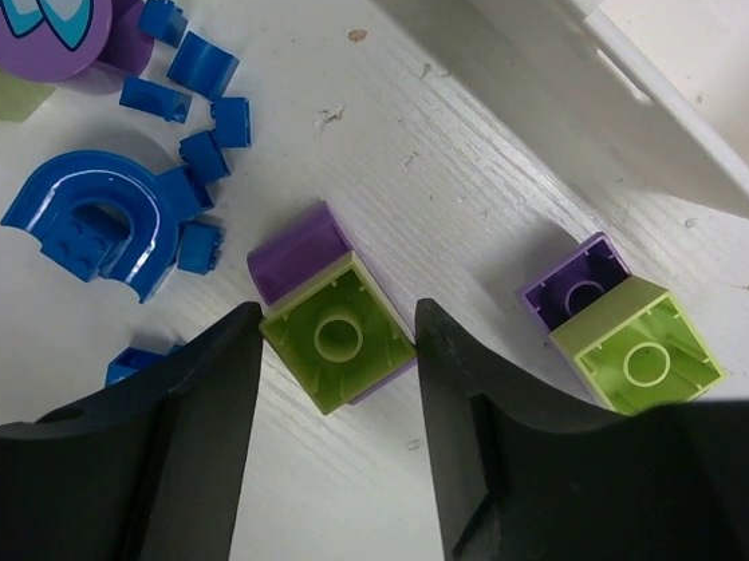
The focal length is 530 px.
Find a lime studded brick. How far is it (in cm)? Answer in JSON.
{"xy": [335, 330], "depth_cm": 14.5}
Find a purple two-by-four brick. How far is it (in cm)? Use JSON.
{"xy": [594, 269], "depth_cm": 16.1}
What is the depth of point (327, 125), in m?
0.174
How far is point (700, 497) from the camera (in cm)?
3.1
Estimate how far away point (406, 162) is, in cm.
17.6
